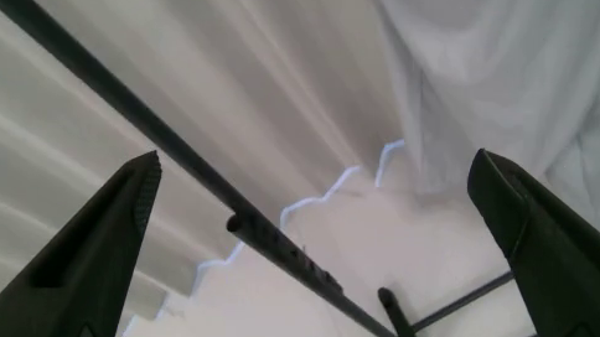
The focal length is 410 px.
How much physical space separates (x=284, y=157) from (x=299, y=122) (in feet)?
0.40

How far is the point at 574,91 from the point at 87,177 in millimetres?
1026

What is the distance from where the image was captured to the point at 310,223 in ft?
4.40

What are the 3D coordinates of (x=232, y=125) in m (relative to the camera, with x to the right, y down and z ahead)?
(-0.187, -0.117, 1.099)

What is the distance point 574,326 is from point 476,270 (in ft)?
3.31

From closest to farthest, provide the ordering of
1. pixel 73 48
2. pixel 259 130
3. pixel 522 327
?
pixel 73 48, pixel 522 327, pixel 259 130

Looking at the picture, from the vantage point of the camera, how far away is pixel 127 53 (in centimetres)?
88.7

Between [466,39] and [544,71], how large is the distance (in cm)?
10.2

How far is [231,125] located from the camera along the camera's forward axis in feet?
3.60

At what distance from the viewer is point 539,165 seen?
617 mm

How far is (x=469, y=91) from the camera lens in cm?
50.5

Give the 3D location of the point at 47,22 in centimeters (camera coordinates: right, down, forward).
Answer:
(-17.4, -10.1, 26.8)

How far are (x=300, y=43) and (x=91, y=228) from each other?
0.94m

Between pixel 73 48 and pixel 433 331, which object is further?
pixel 433 331

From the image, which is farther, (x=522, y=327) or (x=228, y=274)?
(x=228, y=274)

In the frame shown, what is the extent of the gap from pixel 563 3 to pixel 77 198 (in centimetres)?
109.2

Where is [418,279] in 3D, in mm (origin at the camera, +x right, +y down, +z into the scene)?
(310, 293, 1067)

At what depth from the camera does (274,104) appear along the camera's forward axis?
1105 mm

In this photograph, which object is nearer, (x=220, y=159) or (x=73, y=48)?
(x=73, y=48)

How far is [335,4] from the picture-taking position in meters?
0.97

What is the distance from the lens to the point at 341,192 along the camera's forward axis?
4.431 ft

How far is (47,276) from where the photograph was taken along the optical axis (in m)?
0.10

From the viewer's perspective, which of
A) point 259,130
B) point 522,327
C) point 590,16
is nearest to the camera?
point 590,16
